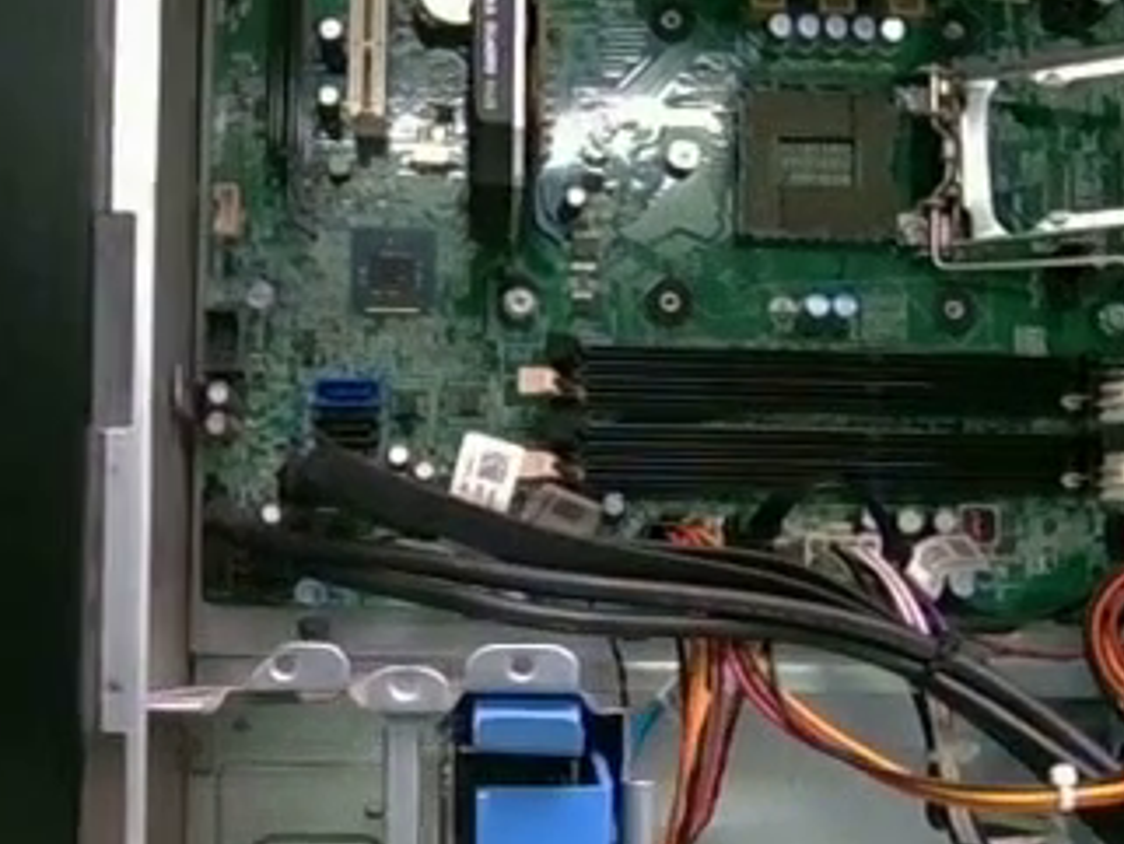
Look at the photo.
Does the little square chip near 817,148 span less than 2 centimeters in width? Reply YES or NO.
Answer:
NO
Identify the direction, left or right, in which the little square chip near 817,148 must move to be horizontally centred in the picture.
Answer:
left
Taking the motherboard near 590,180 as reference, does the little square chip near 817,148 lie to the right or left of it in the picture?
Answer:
right
